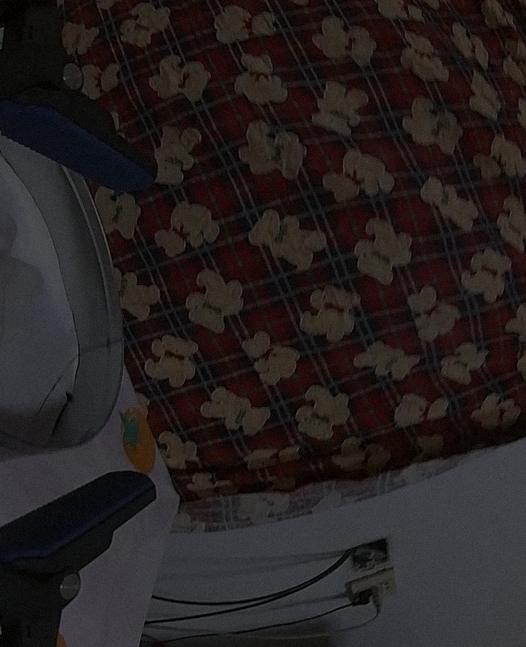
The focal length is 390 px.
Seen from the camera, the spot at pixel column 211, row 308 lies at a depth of 0.470 metres.
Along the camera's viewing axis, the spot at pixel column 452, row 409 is 0.489 metres out.
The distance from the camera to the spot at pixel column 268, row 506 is 0.482 metres.
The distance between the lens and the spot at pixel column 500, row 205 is 0.435 metres.
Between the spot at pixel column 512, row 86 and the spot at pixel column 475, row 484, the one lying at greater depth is the spot at pixel column 475, row 484.
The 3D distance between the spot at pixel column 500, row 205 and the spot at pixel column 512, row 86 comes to 0.203 metres.
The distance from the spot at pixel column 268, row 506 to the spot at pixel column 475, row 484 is 0.369 metres.
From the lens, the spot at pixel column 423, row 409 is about 0.489 metres away.
